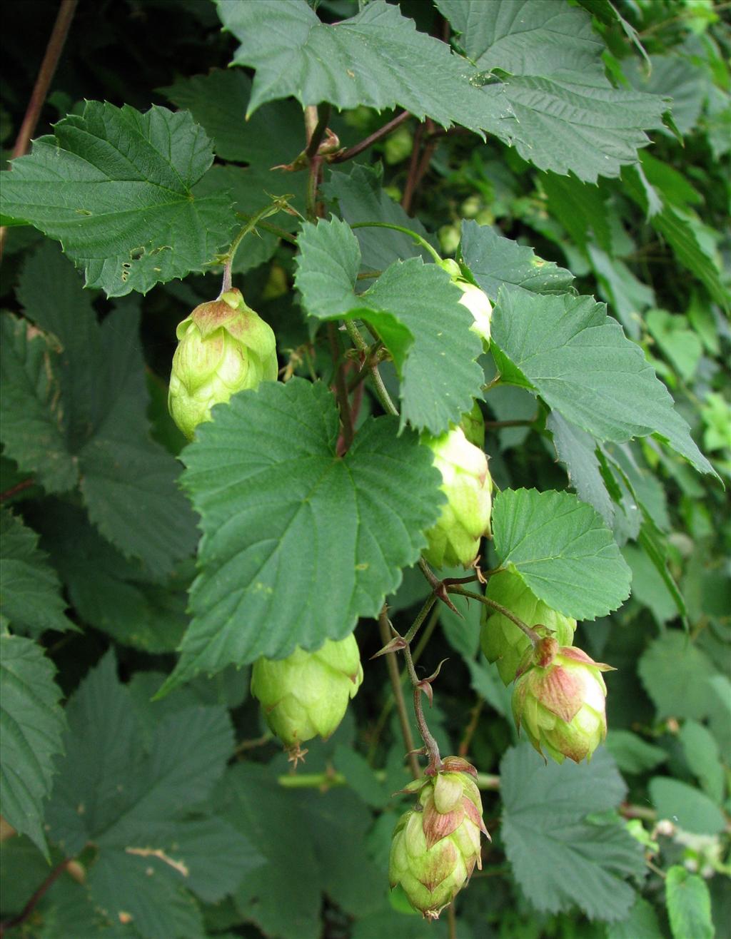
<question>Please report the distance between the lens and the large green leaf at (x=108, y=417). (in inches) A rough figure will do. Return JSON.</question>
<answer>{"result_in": 13}</answer>
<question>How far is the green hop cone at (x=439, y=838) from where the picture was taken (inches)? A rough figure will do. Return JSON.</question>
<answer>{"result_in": 8}</answer>
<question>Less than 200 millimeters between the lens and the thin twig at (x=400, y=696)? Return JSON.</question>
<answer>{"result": false}</answer>
